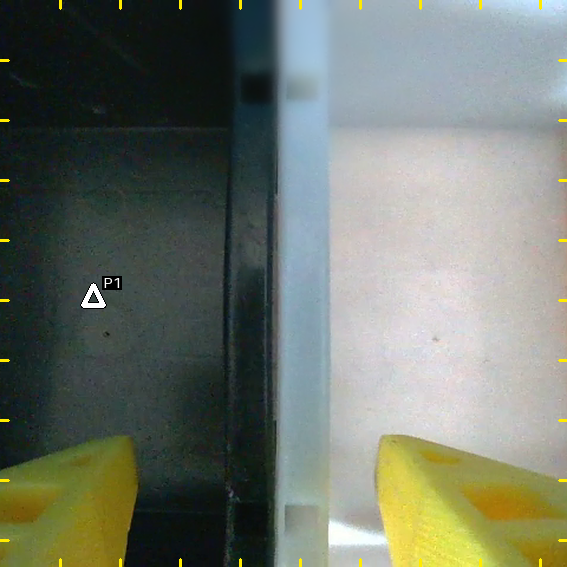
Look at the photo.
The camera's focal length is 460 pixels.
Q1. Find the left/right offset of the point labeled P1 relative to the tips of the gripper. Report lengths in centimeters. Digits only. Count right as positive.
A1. -6.0

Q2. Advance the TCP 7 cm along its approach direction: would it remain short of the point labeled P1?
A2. Yes.

